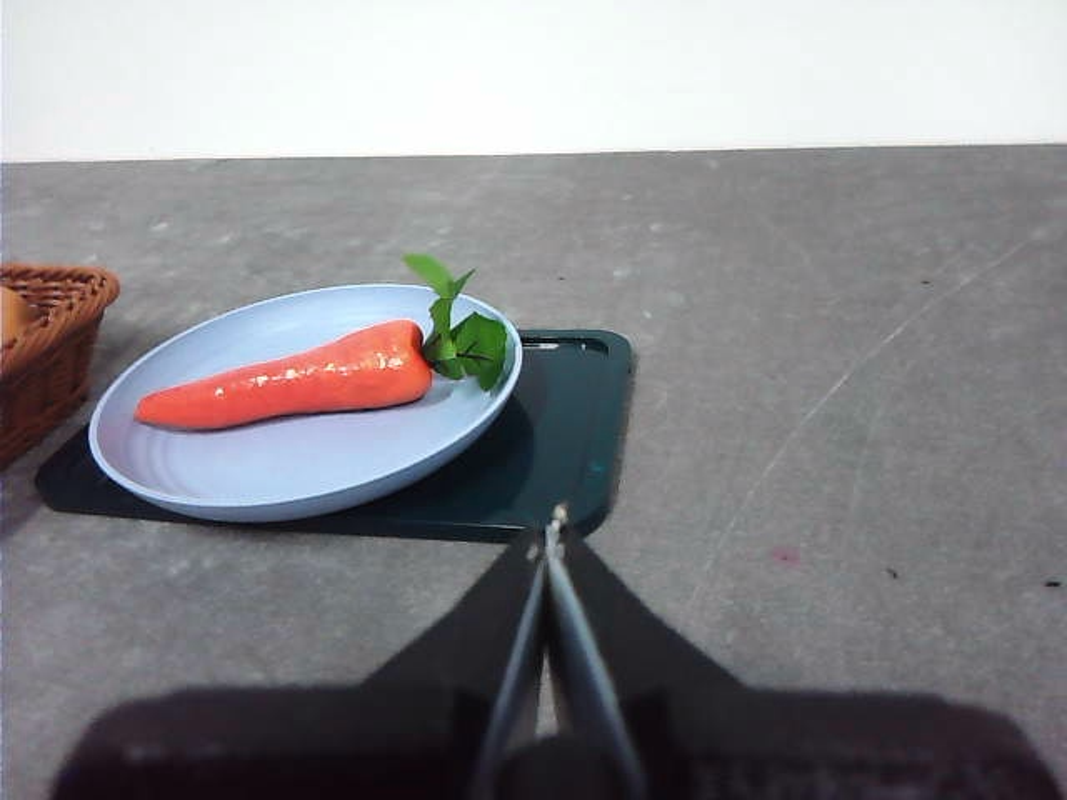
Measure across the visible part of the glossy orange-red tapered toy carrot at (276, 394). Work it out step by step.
Physical span ≈ 12.9 cm
Opposite edges: (162, 426), (423, 355)
Span in the image = √((423 - 162)² + (426 - 355)²) = 270 px
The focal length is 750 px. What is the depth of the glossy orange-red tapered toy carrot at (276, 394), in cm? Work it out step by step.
Depth = focal length · physical span / span in the image = 750 · 12.9 / 270 = 35.8 cm
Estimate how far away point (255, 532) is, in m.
0.322
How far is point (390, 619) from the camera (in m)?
0.279
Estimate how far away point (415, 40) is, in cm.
73.5
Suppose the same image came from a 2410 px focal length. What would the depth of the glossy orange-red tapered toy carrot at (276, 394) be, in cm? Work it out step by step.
Depth = focal length · physical span / span in the image = 2410 · 12.9 / 270 = 115.1 cm
